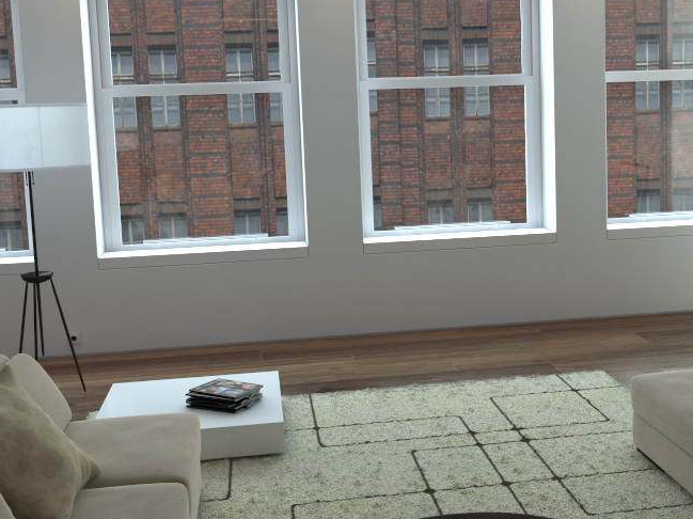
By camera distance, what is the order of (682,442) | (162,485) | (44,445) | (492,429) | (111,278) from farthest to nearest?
(111,278), (492,429), (682,442), (162,485), (44,445)

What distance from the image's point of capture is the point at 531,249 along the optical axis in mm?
6960

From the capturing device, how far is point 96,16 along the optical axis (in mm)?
6734

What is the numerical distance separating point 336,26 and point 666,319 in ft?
10.6

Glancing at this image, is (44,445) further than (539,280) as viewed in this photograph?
No

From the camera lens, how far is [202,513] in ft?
13.1

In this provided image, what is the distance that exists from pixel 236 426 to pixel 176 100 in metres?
3.12

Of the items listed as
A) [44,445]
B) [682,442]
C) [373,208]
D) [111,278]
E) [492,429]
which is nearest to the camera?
[44,445]

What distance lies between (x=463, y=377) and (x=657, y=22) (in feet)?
11.1

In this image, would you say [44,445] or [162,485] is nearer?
[44,445]

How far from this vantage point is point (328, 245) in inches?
268

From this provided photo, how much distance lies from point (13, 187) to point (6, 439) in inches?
165

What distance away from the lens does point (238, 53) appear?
22.6 ft

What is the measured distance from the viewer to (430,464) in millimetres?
4342

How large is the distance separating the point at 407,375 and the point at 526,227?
1.99 meters

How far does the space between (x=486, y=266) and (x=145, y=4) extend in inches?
122

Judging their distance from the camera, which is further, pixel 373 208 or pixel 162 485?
pixel 373 208

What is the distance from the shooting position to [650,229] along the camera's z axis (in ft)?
23.1

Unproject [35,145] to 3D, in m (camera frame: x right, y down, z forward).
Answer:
(-1.71, -0.63, 5.32)

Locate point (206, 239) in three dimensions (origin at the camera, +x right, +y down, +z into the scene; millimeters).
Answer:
(-1016, -147, 6999)

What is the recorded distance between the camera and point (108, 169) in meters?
6.90

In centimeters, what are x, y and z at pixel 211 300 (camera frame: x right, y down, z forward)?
(-94, 29, 678)

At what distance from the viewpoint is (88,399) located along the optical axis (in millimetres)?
5706
